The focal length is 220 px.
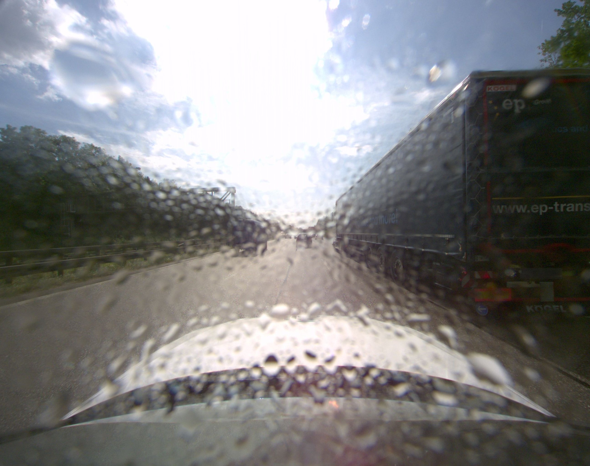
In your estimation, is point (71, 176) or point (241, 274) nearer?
point (241, 274)

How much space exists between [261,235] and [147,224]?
164 feet

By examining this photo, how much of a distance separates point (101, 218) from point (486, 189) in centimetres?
5642

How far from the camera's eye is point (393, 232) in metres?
6.36

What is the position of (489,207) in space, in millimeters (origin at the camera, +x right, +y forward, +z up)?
(2734, 3165, 346)

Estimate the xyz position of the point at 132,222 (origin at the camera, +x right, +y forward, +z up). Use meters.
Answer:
(-37.49, 49.56, 2.06)

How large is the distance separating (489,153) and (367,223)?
5851 mm

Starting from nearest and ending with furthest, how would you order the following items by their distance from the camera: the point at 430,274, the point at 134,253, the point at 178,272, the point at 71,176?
the point at 430,274 < the point at 178,272 < the point at 134,253 < the point at 71,176

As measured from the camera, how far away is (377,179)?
25.2ft

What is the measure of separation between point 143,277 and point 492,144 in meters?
10.3

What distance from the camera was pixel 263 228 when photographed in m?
20.2

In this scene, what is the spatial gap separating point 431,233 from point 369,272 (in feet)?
13.3

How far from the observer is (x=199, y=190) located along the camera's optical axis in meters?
30.1

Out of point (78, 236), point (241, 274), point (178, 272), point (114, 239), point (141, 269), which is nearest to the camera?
point (241, 274)

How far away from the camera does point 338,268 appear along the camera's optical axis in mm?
9629

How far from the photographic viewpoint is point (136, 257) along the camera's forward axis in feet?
34.6

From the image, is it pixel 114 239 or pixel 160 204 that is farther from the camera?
pixel 114 239

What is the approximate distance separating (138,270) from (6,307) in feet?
13.6

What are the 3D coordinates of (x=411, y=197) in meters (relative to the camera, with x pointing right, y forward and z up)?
(2.75, 5.41, 0.84)

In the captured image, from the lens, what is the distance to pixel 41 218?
31.2 meters

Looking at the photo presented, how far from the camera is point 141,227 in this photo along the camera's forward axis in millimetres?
51782

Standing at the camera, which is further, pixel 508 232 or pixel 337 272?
pixel 337 272

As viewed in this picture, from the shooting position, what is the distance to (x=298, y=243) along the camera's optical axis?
22838mm
